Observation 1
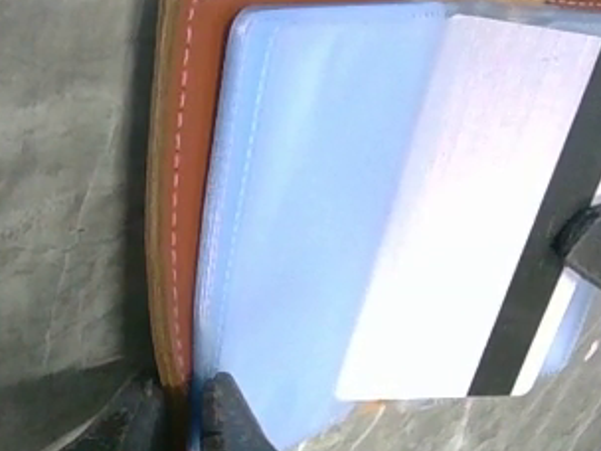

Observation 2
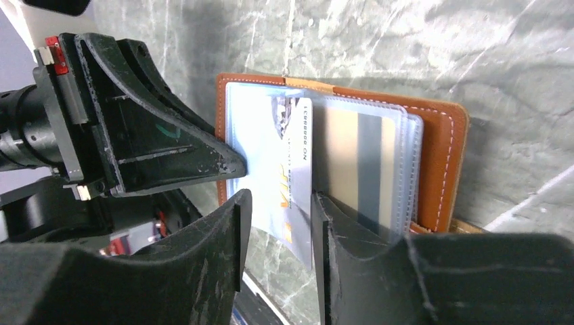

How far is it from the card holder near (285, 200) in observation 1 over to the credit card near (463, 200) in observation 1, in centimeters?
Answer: about 4.7 cm
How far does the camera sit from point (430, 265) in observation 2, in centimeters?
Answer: about 3.2 cm
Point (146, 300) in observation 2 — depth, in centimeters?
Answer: about 5.1 cm
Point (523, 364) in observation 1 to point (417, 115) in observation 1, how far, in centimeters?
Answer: about 8.1 cm
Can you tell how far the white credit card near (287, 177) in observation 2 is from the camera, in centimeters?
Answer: about 16.0 cm
